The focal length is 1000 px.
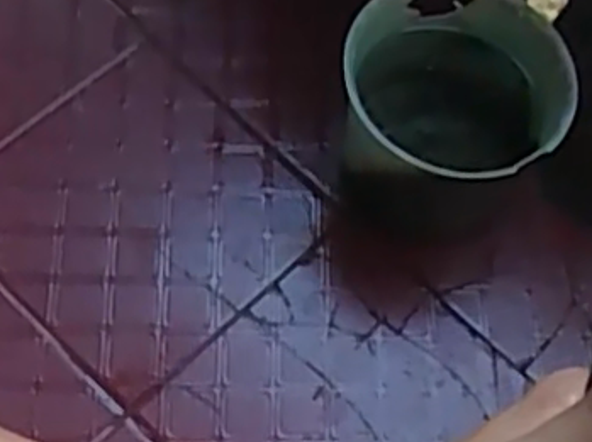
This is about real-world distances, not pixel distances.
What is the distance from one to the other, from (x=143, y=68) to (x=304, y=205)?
163 mm

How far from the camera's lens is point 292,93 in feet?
2.393

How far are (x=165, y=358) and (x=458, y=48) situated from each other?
27.8cm

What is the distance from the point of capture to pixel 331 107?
28.21 inches

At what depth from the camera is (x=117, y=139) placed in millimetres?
711

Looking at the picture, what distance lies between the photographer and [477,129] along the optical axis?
68.1 centimetres

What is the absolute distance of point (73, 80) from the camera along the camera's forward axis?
0.737 meters

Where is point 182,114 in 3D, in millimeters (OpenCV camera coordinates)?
(-80, -75, 723)

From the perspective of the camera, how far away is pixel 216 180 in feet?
2.299

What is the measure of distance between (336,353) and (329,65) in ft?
0.722

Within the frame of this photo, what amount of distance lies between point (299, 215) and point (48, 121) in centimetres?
18.7

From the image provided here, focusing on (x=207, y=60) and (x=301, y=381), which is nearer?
(x=301, y=381)

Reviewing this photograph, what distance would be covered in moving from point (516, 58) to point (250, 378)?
0.877ft

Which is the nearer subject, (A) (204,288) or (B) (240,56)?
(A) (204,288)

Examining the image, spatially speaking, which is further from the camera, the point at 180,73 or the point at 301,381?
the point at 180,73

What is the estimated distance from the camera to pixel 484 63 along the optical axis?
65.9cm

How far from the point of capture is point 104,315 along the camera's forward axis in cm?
66.2

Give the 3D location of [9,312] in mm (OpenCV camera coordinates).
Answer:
(-187, 61, 659)

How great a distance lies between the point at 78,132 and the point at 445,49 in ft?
0.846

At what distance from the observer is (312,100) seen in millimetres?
723

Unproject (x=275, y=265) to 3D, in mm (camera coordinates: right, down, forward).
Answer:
(-13, 30, 668)
